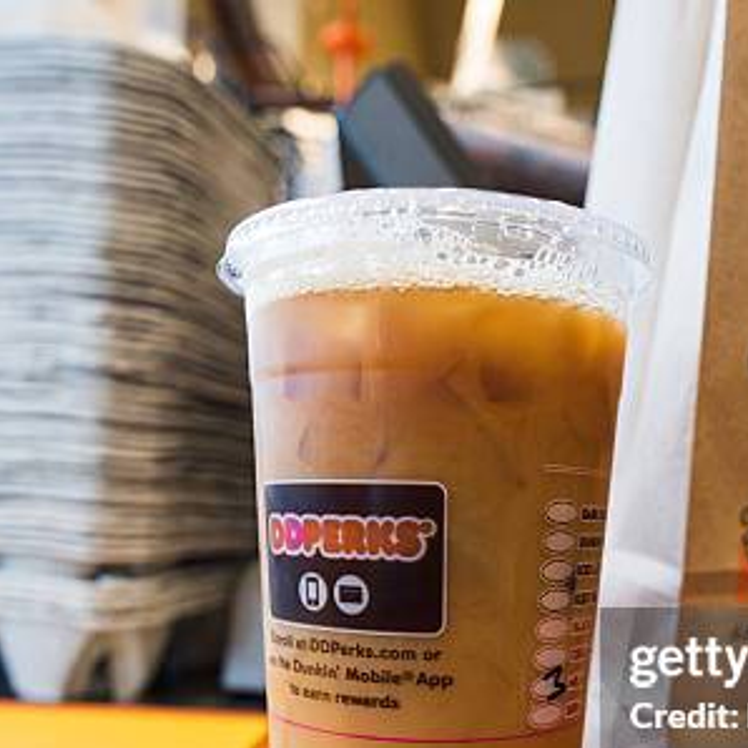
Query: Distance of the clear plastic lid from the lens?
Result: ~232 millimetres.
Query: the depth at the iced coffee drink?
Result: ~229 millimetres.
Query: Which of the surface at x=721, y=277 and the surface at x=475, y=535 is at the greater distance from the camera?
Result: The surface at x=721, y=277.
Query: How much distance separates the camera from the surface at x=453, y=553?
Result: ~230 millimetres.
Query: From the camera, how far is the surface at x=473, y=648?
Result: ~232 millimetres.
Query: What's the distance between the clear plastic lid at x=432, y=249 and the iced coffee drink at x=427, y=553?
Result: ~69 millimetres.
